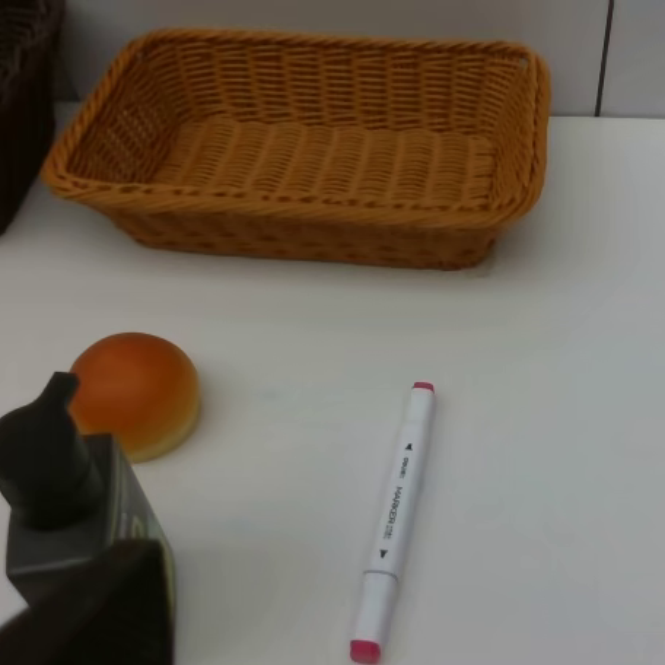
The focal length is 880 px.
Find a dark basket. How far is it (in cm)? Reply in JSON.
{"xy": [8, 110], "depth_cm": 54.8}
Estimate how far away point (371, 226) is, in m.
0.498
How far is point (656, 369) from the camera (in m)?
0.497
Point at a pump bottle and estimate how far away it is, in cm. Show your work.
Position in the image: (57, 503)
Opposite edges: (7, 541), (136, 480)
Span in pixels = √((136 - 7)² + (541 - 480)²) = 143 px
Physical span ≈ 5.5 cm
Distance from the camera = focal length × physical span / span in pixels = 880 × 5.5 / 143 = 33.8 cm
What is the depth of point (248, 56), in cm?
63.2
